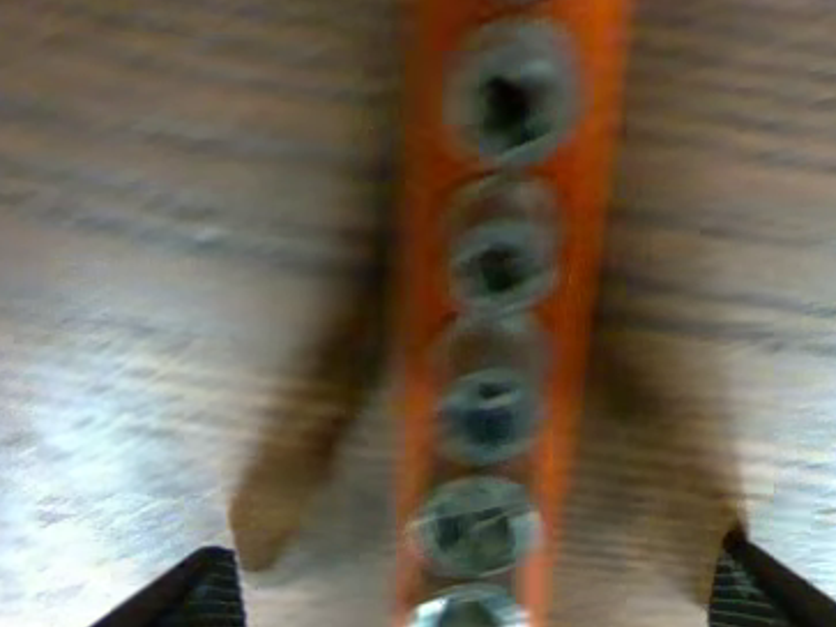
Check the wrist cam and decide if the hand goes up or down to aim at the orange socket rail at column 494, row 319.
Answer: Up.
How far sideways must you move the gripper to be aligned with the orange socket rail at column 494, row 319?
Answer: Right by 2 mm.
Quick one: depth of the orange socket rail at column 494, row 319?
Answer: 63 mm.
